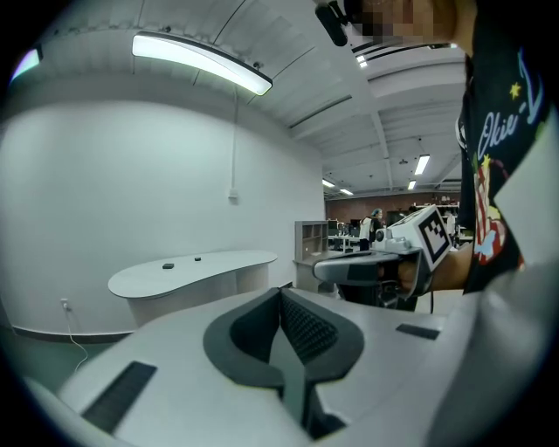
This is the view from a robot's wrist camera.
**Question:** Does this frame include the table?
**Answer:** yes

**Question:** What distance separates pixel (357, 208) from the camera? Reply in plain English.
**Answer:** 4.73 meters from the camera.

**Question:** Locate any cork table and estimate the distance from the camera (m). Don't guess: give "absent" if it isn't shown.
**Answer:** absent

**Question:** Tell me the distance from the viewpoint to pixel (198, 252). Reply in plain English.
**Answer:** Close to 1.12 meters.

